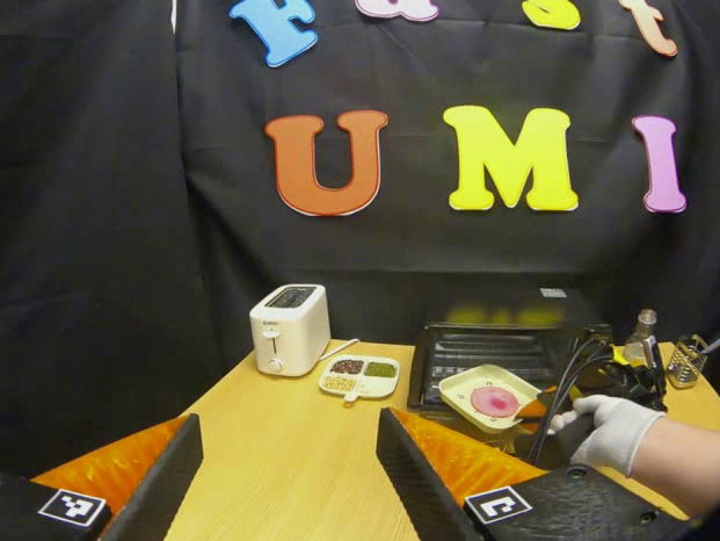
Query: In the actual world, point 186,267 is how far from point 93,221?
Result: About 290 mm
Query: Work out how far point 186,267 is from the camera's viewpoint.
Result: About 865 mm
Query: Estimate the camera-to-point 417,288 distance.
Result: About 889 mm
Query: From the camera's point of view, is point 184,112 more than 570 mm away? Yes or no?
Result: Yes
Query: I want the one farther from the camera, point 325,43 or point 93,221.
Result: Point 325,43
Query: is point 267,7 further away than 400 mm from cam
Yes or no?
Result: Yes
